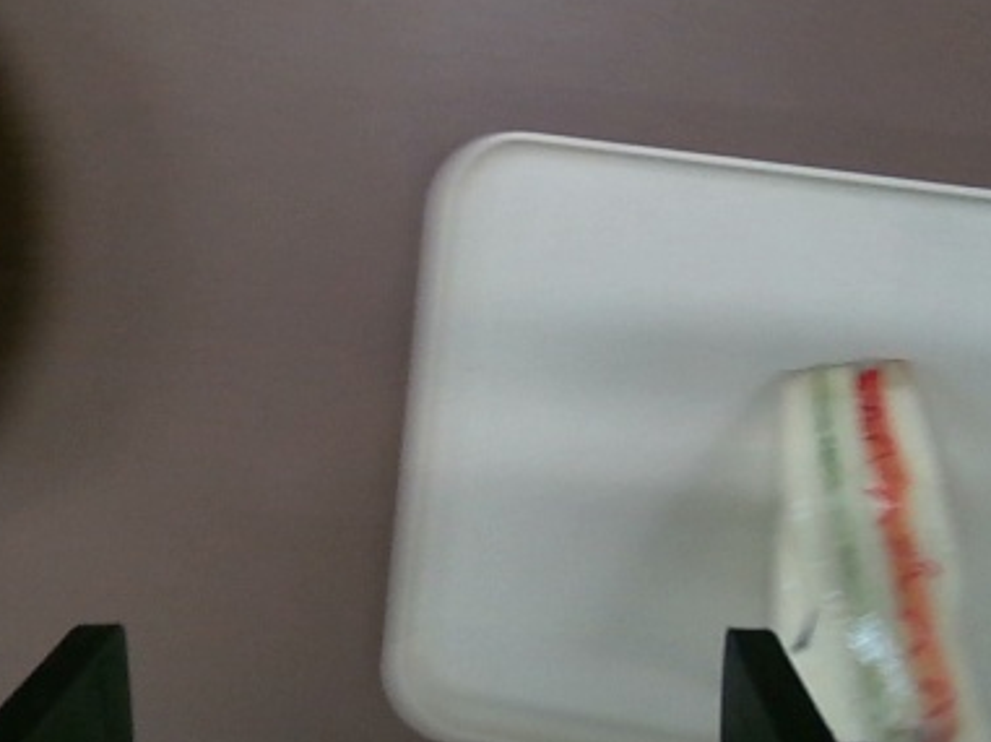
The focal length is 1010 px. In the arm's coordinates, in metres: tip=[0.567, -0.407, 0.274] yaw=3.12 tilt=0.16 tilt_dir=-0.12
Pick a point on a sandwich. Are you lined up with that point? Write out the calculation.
Sandwich: at (872, 550)
Where the gripper would land: (573, 349)
Offset right in the image ≈ 0.113 m
Offset up in the image ≈ -0.066 m
Image right, in the arm's axes = (cos(yaw), sin(yaw)) = (cos(3.12), sin(3.12)) = (-1.000, 0.022)
Image up, in the arm's axes = (-sin(yaw), cos(yaw)) = (-0.022, -1.000)
Move = offset right · image right + offset up · image up = 0.113 · (-1.000, 0.022) + (-0.066) · (-0.022, -1.000) = (-0.112, 0.068) m
Goal = tip + move = (0.567, -0.407) + (-0.112, 0.068) = (0.455, -0.339) m
Length of the move = √((-0.112)² + 0.068²) = 0.131 m
Lined up (within 0.02 m)? 0.131 ≥ 0.02, so no
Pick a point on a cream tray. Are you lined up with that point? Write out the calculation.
Cream tray: at (607, 355)
Where the gripper would land: (573, 349)
Offset right in the image ≈ 0.014 m
Offset up in the image ≈ -0.002 m
Image right, in the arm's axes = (cos(yaw), sin(yaw)) = (cos(3.12), sin(3.12)) = (-1.000, 0.022)
Image up, in the arm's axes = (-sin(yaw), cos(yaw)) = (-0.022, -1.000)
Move = offset right · image right + offset up · image up = 0.014 · (-1.000, 0.022) + (-0.002) · (-0.022, -1.000) = (-0.014, 0.002) m
Goal = tip + move = (0.567, -0.407) + (-0.014, 0.002) = (0.553, -0.405) m
Length of the move = √((-0.014)² + 0.002²) = 0.014 m
Lined up (within 0.02 m)? 0.014 < 0.02, so yes
